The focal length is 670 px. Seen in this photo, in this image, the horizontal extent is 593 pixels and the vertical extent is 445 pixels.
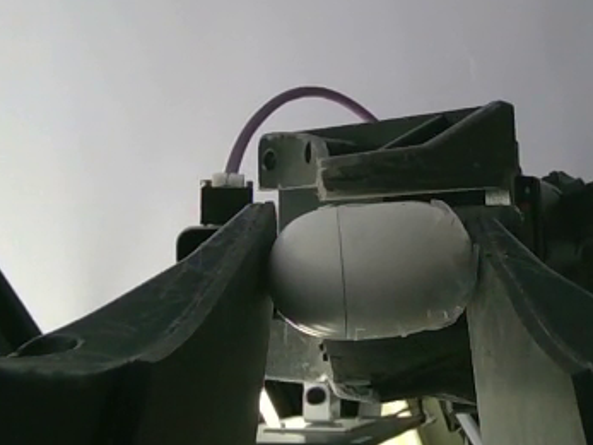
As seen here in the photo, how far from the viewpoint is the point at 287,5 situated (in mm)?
658

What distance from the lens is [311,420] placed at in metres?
0.869

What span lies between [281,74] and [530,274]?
0.621 meters

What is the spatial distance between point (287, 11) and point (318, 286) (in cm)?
58.4

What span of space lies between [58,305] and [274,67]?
44.8 centimetres

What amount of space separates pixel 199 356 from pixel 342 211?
1.87 inches

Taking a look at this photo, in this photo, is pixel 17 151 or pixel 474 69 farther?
pixel 17 151

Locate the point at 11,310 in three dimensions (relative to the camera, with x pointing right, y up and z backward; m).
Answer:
(-0.452, -0.136, -1.155)

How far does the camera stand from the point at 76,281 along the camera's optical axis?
2.944ft

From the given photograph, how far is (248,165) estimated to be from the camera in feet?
2.522

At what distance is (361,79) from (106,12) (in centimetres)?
27.0

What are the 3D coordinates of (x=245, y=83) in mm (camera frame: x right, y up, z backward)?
(-53, 148, -711)

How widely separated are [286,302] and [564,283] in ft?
0.167

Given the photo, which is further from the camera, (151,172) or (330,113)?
(151,172)

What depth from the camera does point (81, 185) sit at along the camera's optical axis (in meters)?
0.816

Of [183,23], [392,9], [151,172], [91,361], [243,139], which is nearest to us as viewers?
[91,361]

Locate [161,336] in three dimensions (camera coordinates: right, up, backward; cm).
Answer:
(-1.5, -1.3, -8.2)

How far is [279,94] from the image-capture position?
70.9 cm

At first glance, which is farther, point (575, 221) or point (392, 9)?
point (392, 9)

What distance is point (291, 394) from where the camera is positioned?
0.915 metres

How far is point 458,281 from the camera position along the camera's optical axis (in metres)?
0.122

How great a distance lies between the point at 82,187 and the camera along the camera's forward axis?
0.817 m

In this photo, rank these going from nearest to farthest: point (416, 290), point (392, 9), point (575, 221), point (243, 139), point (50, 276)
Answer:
point (416, 290) < point (575, 221) < point (392, 9) < point (243, 139) < point (50, 276)
